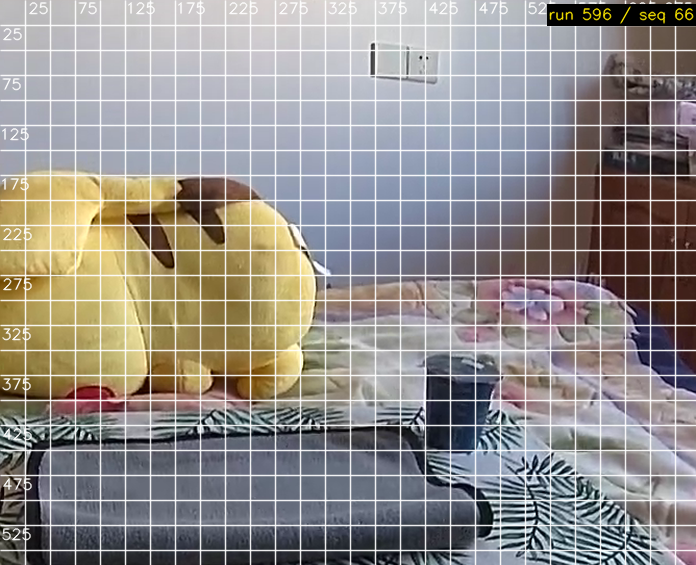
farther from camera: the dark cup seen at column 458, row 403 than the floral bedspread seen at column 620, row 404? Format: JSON {"estimate": false}
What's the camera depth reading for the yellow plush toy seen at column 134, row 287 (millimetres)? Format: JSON {"estimate_mm": 724}
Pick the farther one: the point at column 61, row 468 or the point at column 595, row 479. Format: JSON {"estimate": "point at column 595, row 479"}
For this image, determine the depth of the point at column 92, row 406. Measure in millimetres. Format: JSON {"estimate_mm": 670}
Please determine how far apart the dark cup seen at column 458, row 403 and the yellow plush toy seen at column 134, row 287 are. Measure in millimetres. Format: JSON {"estimate_mm": 324}
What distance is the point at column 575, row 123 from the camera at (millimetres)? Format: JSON {"estimate_mm": 1984}
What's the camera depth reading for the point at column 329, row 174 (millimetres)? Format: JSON {"estimate_mm": 1821}
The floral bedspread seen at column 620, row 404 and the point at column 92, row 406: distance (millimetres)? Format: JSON {"estimate_mm": 582}
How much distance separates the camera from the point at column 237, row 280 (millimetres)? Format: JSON {"estimate_mm": 751}
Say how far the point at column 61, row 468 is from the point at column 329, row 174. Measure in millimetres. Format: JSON {"estimate_mm": 1390}
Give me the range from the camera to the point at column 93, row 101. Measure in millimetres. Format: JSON {"estimate_mm": 1626}
